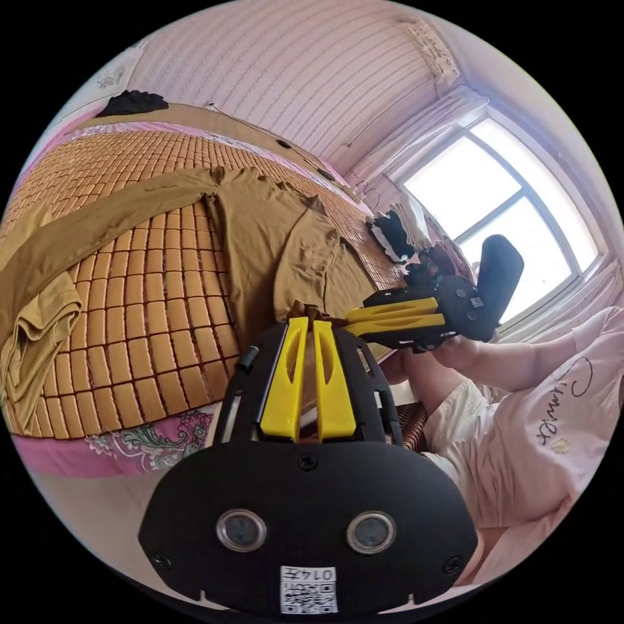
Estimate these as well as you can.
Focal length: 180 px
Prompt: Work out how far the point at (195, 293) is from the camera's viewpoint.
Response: About 19 centimetres

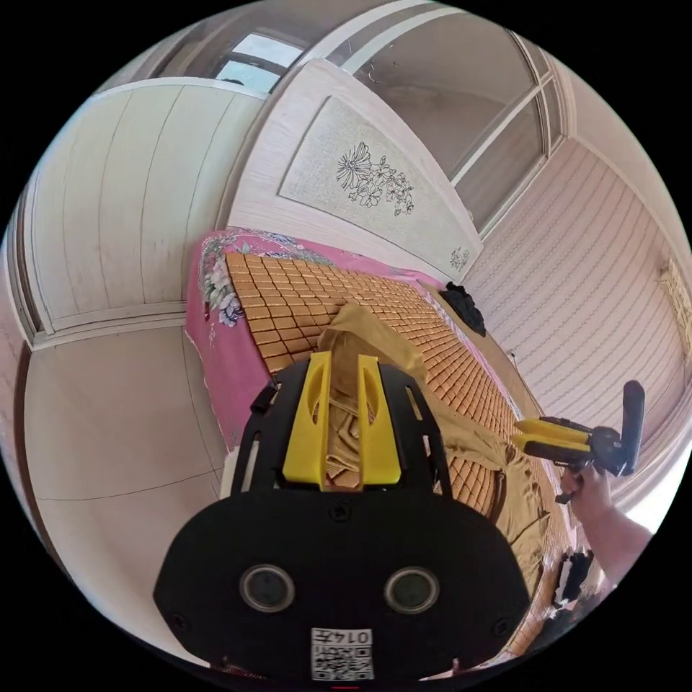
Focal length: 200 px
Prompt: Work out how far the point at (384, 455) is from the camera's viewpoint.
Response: About 7 centimetres

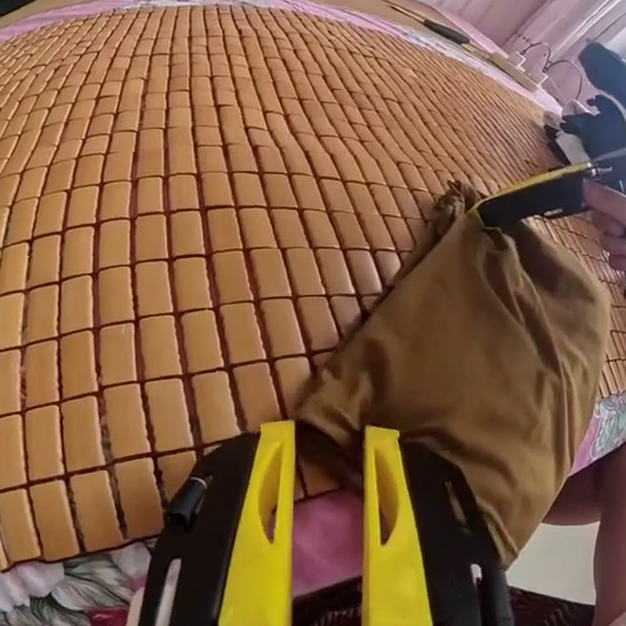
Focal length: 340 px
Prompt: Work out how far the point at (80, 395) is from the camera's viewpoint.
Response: About 15 centimetres

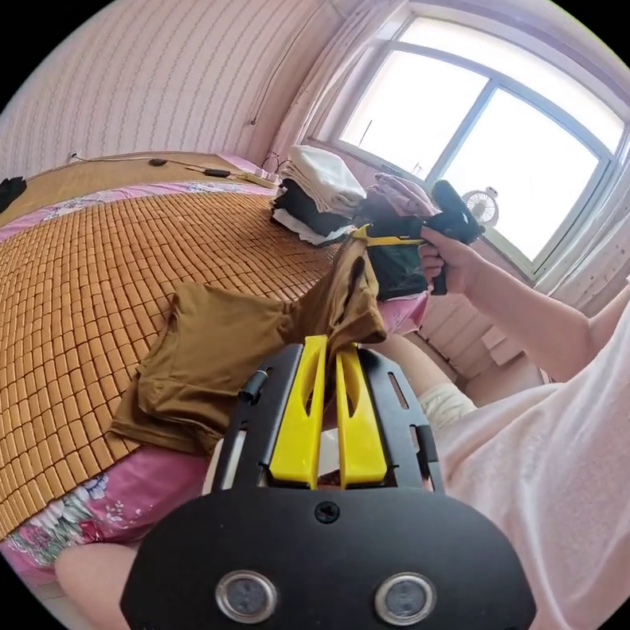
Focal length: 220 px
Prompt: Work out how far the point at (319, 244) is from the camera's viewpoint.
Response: About 80 centimetres

